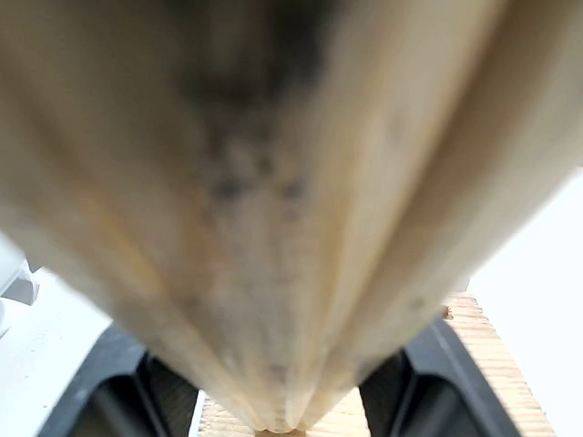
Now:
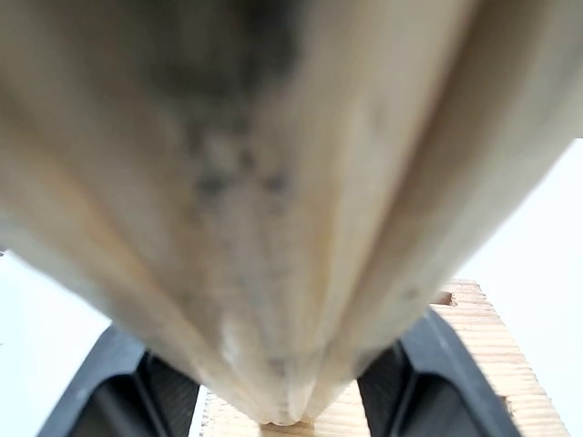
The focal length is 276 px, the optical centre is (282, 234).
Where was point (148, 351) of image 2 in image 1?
on the gripper
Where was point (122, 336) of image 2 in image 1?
on the gripper
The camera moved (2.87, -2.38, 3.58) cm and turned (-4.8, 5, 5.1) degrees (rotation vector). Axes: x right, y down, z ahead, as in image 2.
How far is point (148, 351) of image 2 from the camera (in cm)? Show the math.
Match in image 1: it moves with the camera, so can't triangulate
Depth: about 5.7 cm
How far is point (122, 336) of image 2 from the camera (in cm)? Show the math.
Match in image 1: it moves with the camera, so can't triangulate
Depth: about 6.0 cm
